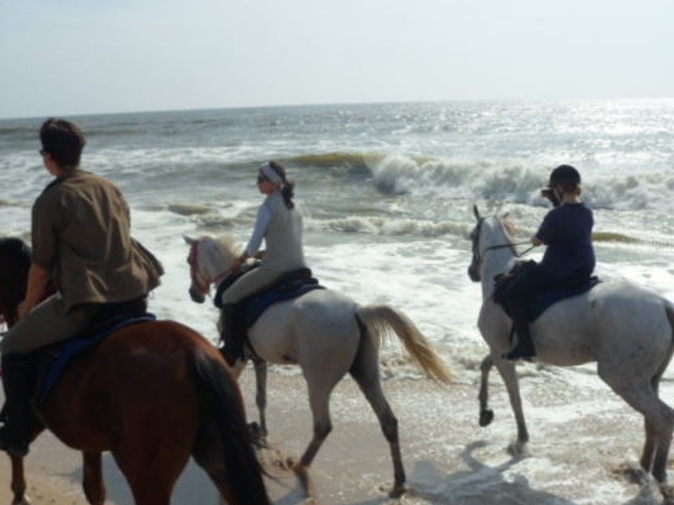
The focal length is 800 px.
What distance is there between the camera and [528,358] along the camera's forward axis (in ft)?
19.9

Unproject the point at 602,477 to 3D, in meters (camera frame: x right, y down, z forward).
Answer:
(1.91, 1.62, 5.72)

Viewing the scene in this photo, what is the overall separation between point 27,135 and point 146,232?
4441 centimetres

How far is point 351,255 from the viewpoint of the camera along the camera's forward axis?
13779 millimetres

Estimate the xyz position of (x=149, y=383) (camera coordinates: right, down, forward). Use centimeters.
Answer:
(-81, 57, 347)

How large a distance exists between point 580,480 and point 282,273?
2627 millimetres

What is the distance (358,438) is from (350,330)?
1336mm

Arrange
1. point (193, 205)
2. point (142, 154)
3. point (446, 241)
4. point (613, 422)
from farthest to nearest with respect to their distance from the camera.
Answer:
1. point (142, 154)
2. point (193, 205)
3. point (446, 241)
4. point (613, 422)

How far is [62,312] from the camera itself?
3883 millimetres

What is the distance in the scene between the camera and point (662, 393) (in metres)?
7.40

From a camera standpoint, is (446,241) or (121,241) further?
(446,241)

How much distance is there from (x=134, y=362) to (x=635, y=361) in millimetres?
3594

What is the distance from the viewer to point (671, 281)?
11.4 meters

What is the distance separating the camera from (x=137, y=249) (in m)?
4.23

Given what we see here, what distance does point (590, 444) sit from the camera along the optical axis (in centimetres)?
632

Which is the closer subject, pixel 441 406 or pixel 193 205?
pixel 441 406

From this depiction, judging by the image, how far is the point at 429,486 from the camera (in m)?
5.68

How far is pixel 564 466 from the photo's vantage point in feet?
19.4

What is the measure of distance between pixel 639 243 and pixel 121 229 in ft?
46.5

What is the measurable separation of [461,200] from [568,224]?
1901 cm

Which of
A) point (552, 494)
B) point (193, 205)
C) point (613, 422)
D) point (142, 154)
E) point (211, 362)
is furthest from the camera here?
point (142, 154)

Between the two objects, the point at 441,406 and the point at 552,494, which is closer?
the point at 552,494

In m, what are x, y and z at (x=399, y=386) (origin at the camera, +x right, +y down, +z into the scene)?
(0.62, 1.31, 7.82)
